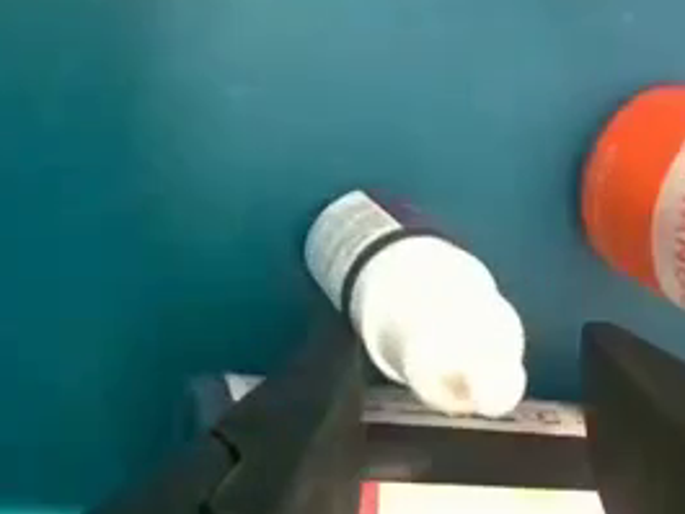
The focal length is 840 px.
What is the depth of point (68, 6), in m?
0.109
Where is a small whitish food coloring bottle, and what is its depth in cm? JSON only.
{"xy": [409, 285], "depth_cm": 9.6}
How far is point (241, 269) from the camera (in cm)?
12.4
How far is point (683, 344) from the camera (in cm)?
15.3
